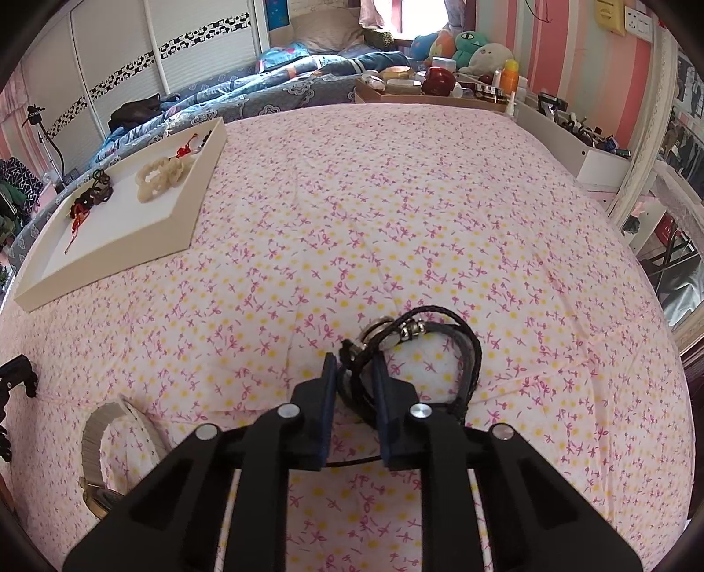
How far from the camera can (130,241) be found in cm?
15.7

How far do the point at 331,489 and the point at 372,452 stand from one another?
2.6 cm

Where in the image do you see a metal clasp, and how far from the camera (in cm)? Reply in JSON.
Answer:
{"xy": [392, 340], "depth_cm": 12.7}

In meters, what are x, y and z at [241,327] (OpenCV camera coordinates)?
(-0.064, 0.022, 0.145)

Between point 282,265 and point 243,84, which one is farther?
point 243,84

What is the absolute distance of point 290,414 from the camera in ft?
0.236

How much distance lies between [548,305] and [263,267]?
18.9cm

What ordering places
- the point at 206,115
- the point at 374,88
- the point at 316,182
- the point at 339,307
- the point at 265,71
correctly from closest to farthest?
the point at 339,307 → the point at 316,182 → the point at 374,88 → the point at 206,115 → the point at 265,71

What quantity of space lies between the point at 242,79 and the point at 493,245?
165.2 cm

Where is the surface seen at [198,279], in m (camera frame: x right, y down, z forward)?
(-0.108, -0.007, 0.167)

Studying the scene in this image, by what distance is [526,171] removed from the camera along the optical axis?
0.237 m

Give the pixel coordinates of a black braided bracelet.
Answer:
(466, 364)

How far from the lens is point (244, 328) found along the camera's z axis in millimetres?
144

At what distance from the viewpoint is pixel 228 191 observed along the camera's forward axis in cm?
22.8

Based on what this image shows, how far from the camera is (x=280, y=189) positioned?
221mm

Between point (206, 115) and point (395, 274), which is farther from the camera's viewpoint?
point (206, 115)

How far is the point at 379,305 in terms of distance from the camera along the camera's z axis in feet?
0.491

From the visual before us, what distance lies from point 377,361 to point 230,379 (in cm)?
7.9

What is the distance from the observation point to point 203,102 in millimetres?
1053
